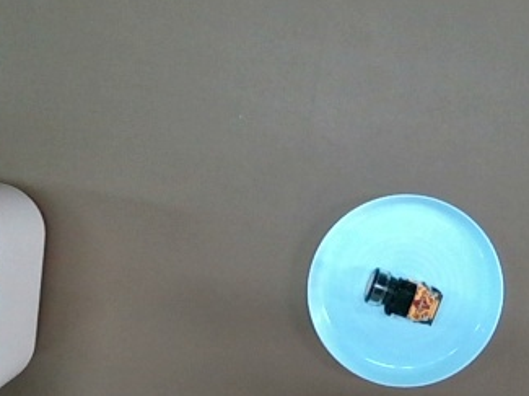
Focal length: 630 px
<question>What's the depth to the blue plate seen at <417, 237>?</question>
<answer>0.606 m</answer>
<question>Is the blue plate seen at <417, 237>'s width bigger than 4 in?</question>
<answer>yes</answer>
